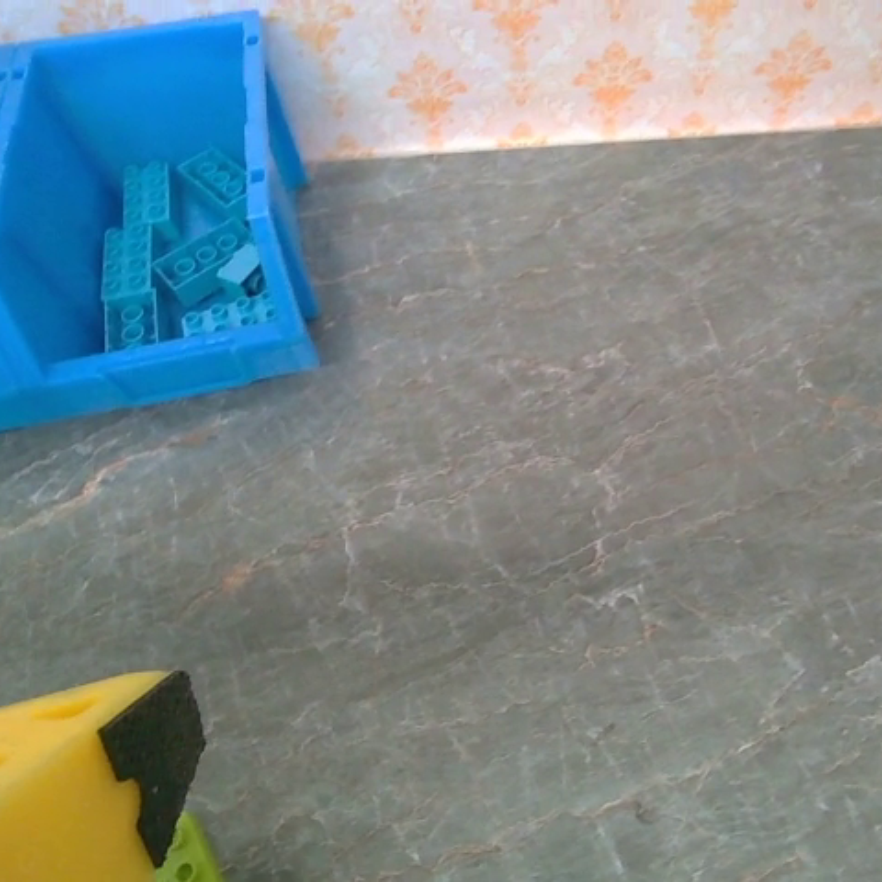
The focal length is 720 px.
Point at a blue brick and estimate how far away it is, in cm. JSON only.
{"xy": [147, 184], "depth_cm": 51.6}
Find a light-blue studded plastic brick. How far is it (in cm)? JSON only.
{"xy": [214, 179], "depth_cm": 51.8}
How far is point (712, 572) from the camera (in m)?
0.38
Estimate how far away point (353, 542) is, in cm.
39.5
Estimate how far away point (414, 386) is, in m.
0.45
